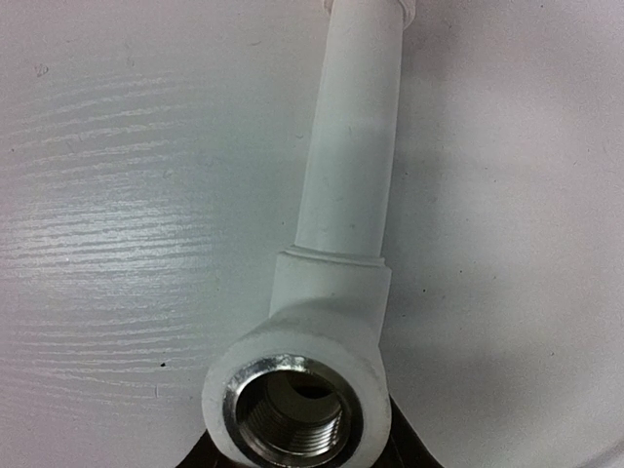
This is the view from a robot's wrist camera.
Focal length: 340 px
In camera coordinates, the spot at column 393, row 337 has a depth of 12cm.
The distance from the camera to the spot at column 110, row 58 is 10cm.
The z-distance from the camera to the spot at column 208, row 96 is 11cm.
